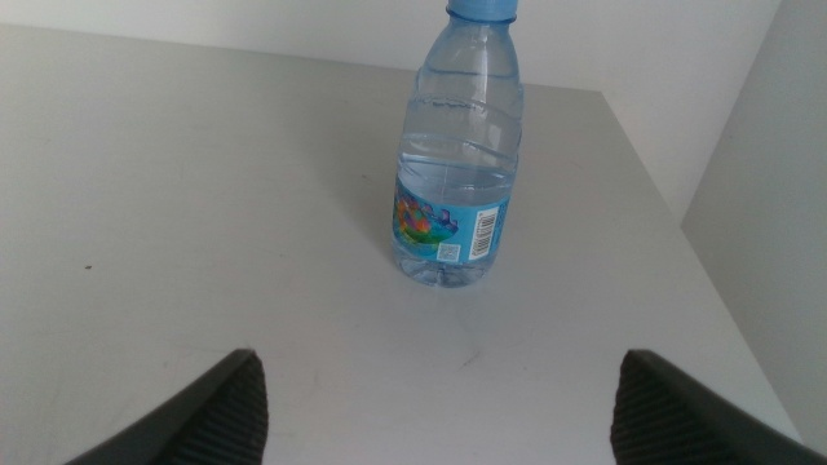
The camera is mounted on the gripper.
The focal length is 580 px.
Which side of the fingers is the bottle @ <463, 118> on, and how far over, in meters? I'd say 0.017 meters to the right.
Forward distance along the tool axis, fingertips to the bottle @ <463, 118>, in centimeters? Still 18.3 centimeters.
